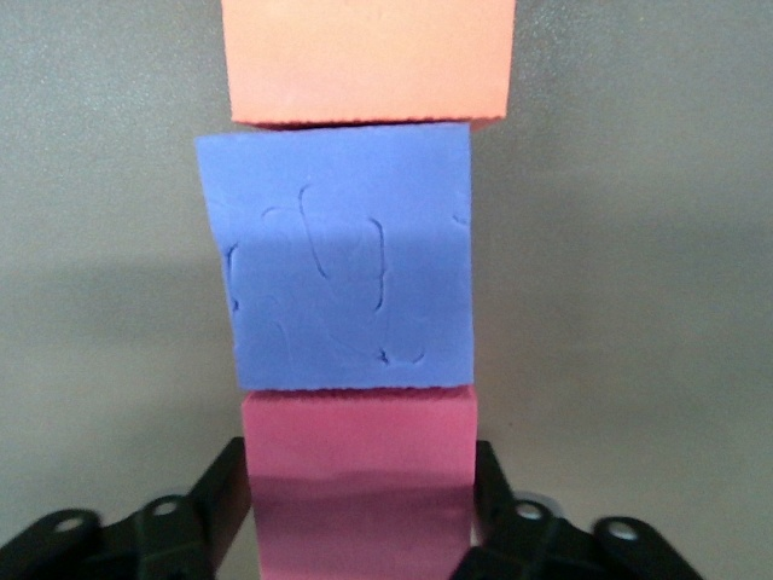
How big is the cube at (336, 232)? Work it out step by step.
Real size ≈ 6.3 cm
Opposite edges: (333, 130), (342, 387)
Size in pixels = sqrt((342 - 333)^2 + (387 - 130)^2) = 257 px
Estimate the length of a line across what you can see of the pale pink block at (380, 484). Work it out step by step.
Real size ≈ 6.2 cm
Opposite edges: (252, 488), (473, 482)
Size in pixels = sqrt((473 - 252)^2 + (488 - 482)^2) = 221 px
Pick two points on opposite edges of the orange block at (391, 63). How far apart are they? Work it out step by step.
Real size ≈ 6.2 cm
Opposite edges: (227, 63), (509, 63)
Size in pixels = 509 - 227 = 282 px
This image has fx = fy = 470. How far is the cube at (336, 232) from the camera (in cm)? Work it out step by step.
Distance from the camera = focal length * real size / size in pixels = 470 * 6.3 / 257 = 11.5 cm
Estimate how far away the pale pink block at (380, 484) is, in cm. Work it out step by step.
Distance from the camera = focal length * real size / size in pixels = 470 * 6.2 / 221 = 13.2 cm
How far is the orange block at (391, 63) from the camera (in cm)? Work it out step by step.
Distance from the camera = focal length * real size / size in pixels = 470 * 6.2 / 282 = 10.3 cm
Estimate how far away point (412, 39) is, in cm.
10.1
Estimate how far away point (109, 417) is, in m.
0.184
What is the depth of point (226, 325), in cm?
17.3
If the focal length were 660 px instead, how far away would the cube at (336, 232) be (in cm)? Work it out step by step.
Distance from the camera = focal length * real size / size in pixels = 660 * 6.3 / 257 = 16.2 cm
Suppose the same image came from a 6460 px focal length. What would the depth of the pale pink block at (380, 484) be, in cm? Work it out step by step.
Distance from the camera = focal length * real size / size in pixels = 6460 * 6.2 / 221 = 181.2 cm
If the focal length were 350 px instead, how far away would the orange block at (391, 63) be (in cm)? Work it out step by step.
Distance from the camera = focal length * real size / size in pixels = 350 * 6.2 / 282 = 7.7 cm
